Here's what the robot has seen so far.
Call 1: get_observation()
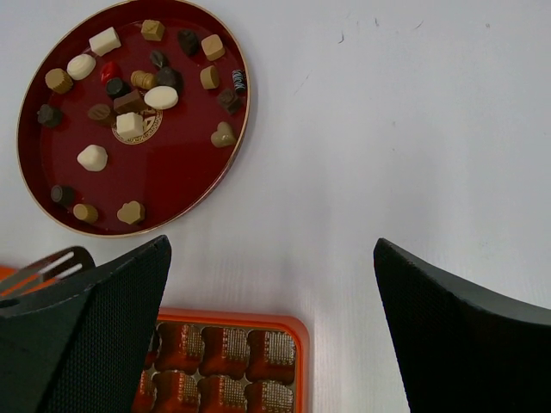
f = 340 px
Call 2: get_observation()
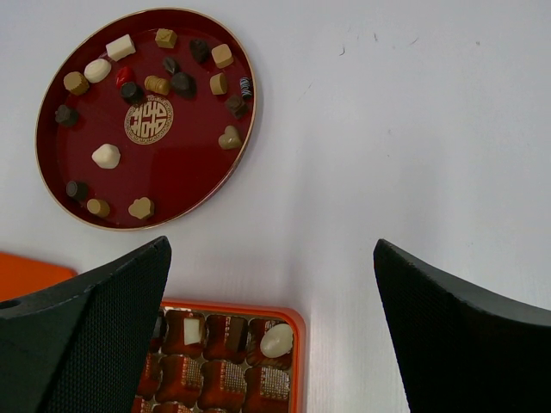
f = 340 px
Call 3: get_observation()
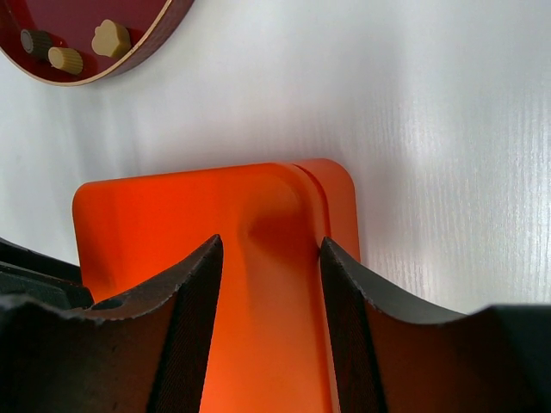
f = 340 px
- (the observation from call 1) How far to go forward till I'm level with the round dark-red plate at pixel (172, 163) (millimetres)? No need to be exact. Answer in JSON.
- {"estimate_mm": 205}
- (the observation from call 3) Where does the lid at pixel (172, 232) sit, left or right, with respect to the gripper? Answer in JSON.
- {"estimate": "left"}
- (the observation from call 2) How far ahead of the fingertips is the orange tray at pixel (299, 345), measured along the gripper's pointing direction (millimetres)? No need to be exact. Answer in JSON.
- {"estimate_mm": 14}
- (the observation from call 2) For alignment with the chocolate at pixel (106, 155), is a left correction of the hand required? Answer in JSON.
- {"estimate": true}
